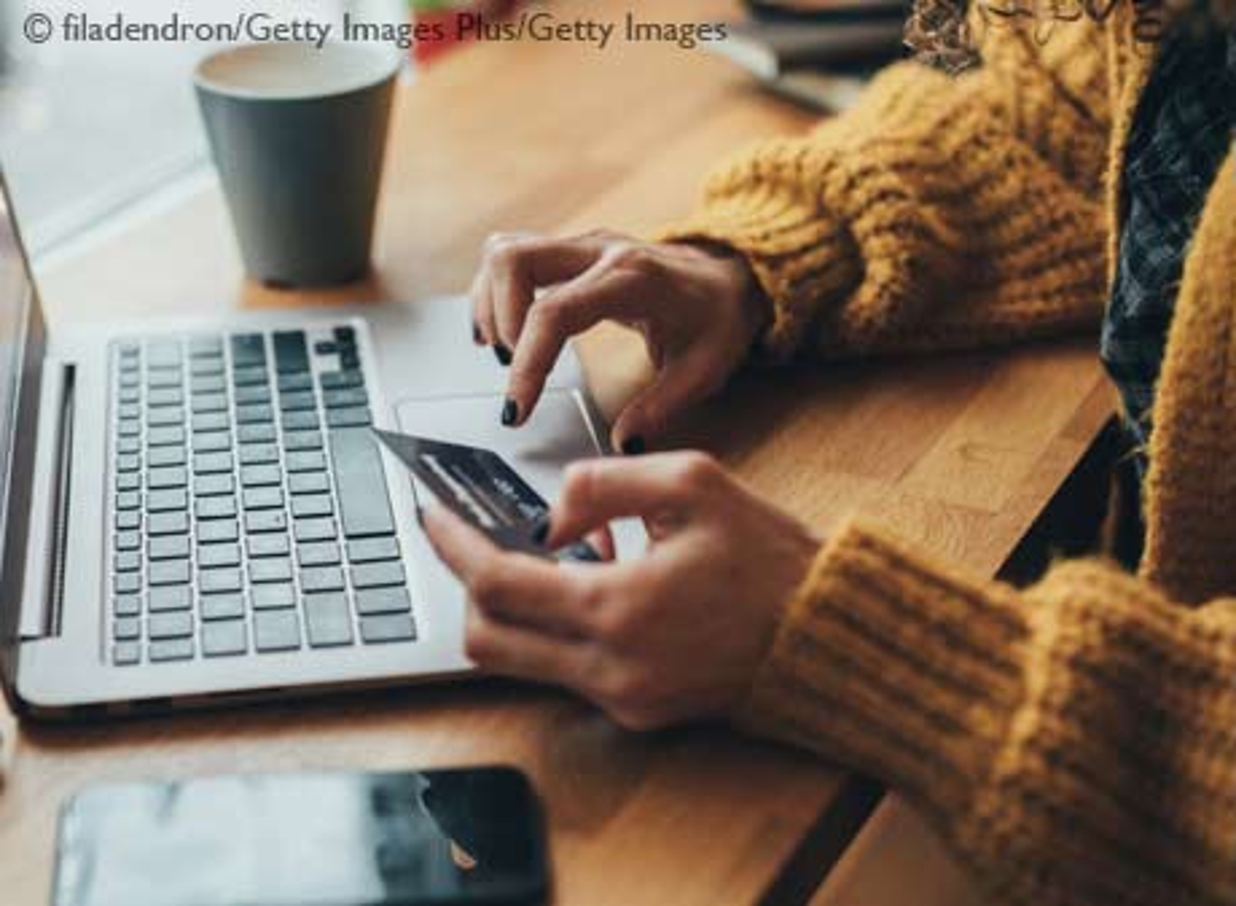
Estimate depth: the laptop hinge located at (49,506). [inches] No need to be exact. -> approx. 63 inches
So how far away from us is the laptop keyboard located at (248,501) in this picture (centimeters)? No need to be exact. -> approx. 162 centimeters
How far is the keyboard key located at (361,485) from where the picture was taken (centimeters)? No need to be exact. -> approx. 163 centimeters
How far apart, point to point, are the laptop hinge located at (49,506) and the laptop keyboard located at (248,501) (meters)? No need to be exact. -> approx. 0.12 meters
